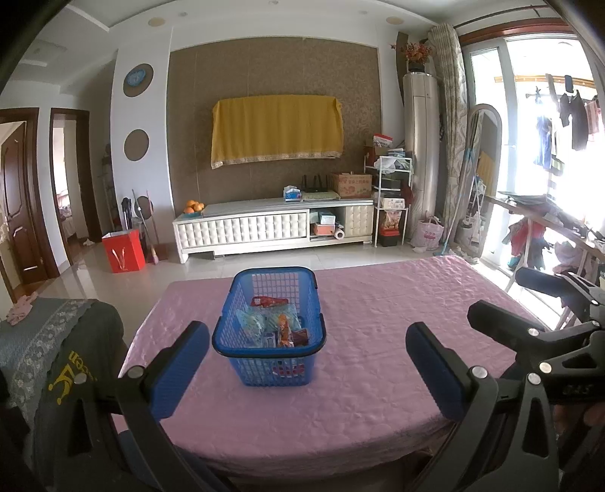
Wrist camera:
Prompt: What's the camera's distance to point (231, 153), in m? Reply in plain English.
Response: The estimated depth of point (231, 153) from the camera is 1.77 meters.

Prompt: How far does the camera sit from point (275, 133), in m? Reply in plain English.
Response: The depth of point (275, 133) is 1.78 meters.

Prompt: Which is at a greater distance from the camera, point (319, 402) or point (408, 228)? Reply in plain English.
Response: Given point (319, 402) and point (408, 228), the farther one from the lens is point (408, 228).

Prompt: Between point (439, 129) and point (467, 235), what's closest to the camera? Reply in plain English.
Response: In this photo, of point (439, 129) and point (467, 235), the one closer to the camera is point (439, 129).

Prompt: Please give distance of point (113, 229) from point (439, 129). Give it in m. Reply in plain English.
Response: The segment joining point (113, 229) and point (439, 129) has a length of 4.07 meters.

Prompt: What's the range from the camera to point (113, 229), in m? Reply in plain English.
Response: The z-distance from the camera to point (113, 229) is 2.37 meters.

